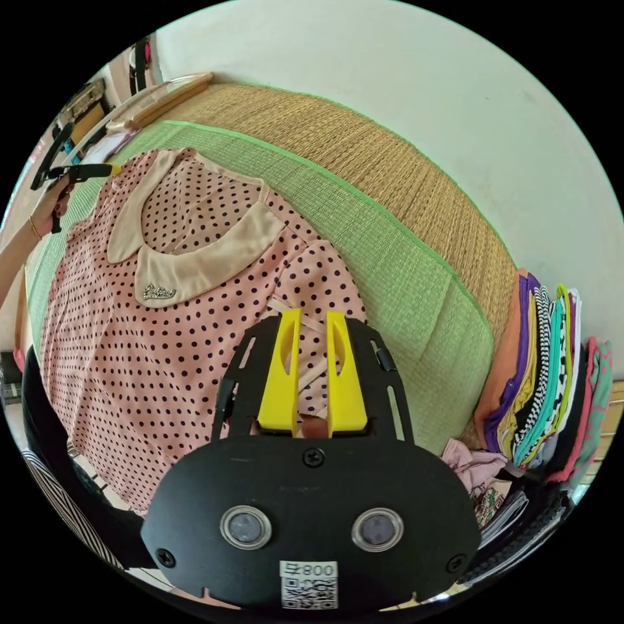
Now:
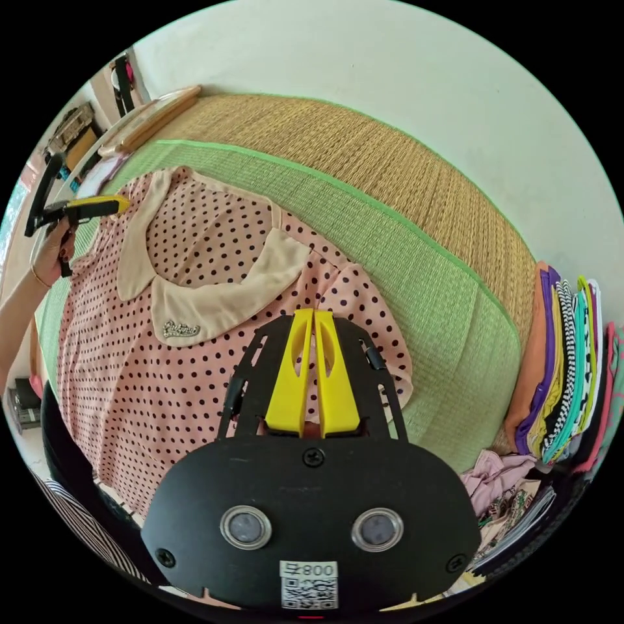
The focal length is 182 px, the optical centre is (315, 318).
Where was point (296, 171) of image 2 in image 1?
[292, 160]
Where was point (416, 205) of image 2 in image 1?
[398, 200]
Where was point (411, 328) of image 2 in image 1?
[382, 306]
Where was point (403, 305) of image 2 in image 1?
[376, 284]
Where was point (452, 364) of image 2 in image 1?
[420, 344]
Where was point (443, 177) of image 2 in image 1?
[429, 179]
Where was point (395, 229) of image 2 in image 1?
[375, 218]
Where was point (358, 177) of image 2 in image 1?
[347, 170]
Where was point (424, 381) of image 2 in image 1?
[392, 356]
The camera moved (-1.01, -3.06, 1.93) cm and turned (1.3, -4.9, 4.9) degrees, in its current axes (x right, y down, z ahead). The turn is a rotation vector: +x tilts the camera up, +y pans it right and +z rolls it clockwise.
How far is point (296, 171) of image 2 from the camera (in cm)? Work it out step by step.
Match in image 1: (292, 160)
Lens distortion: too large to triangulate
Depth by eye ~ 21.1 cm
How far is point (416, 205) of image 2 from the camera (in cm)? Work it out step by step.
Match in image 1: (398, 200)
Lens distortion: too large to triangulate
Depth by eye ~ 21.8 cm
